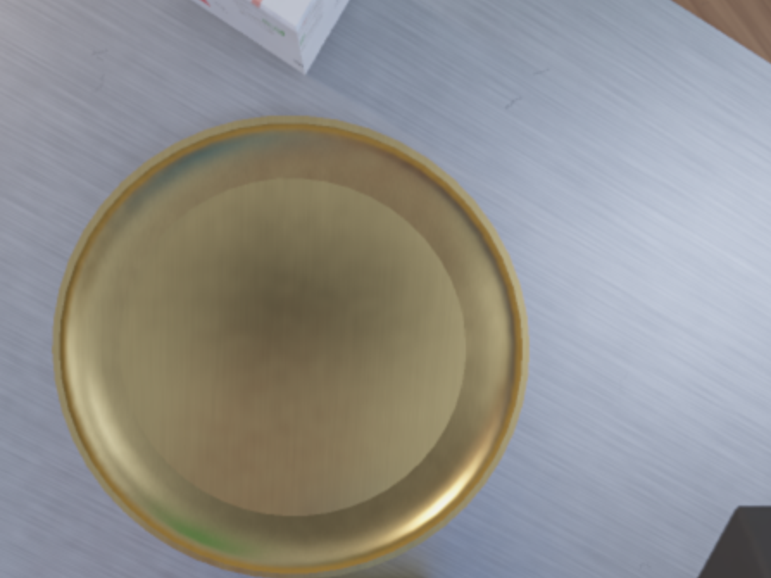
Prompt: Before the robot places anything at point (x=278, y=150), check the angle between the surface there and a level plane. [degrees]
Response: 23 deg

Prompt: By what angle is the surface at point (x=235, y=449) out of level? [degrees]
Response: 0 deg

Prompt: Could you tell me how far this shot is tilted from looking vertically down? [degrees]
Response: 10 deg

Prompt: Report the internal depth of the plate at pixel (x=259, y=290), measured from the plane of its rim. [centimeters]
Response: 1.1 cm

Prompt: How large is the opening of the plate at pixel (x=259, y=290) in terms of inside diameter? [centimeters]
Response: 15.3 cm

